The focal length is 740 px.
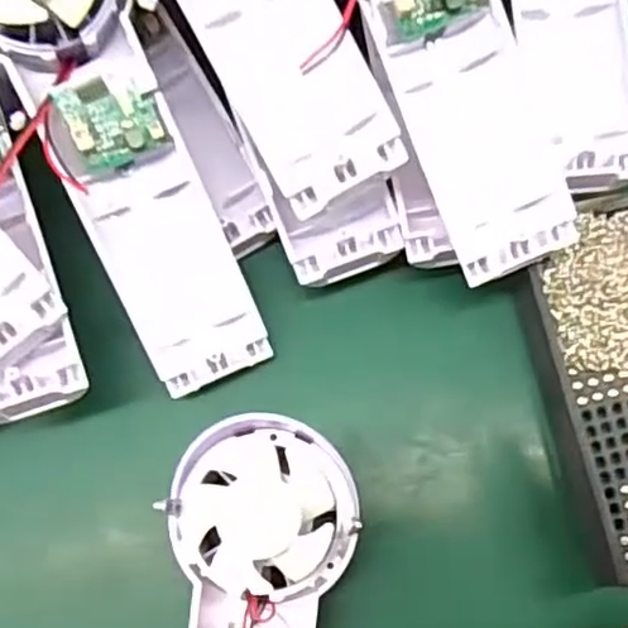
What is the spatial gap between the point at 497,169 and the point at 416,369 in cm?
7.9

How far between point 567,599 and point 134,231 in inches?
8.37

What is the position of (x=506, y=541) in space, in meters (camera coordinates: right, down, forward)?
(0.075, 0.088, 0.271)

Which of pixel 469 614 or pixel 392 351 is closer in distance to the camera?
pixel 469 614

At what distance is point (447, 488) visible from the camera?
0.277m

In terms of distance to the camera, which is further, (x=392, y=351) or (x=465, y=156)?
(x=392, y=351)

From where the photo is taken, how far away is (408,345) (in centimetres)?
29.5

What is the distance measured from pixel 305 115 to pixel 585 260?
0.370 ft

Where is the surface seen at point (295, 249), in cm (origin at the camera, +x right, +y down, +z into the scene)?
(-0.6, -2.1, 27.6)

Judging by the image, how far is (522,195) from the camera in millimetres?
268

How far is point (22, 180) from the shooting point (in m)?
0.279

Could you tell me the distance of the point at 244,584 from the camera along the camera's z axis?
0.243m

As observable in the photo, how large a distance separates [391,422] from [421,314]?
0.045m

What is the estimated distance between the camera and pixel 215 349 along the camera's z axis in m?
0.282

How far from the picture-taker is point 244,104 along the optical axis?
255 mm

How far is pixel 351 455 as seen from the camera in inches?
11.06

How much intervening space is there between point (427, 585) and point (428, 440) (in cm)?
5.7

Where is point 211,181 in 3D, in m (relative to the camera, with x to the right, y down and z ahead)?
(-0.039, -0.049, 0.307)

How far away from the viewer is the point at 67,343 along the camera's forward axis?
10.29 inches

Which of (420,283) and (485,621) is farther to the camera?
(420,283)

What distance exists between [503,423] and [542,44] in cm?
14.0
